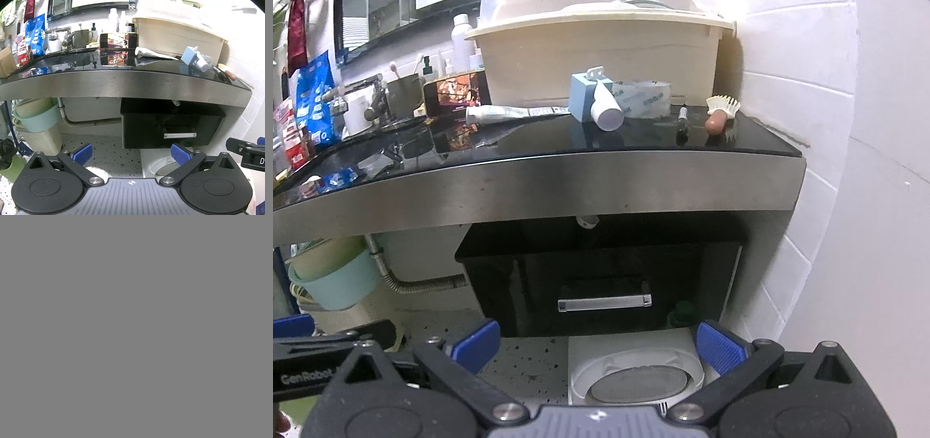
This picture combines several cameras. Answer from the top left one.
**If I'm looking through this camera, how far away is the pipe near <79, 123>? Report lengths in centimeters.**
It's roughly 70.7 cm from the lens.

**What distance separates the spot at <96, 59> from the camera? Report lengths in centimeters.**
About 33.8 cm.

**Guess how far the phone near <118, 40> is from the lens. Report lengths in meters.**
0.469 m.

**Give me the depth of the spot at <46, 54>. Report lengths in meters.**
0.586 m.

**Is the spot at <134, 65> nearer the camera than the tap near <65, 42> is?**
Yes

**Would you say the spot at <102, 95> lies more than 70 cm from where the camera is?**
No

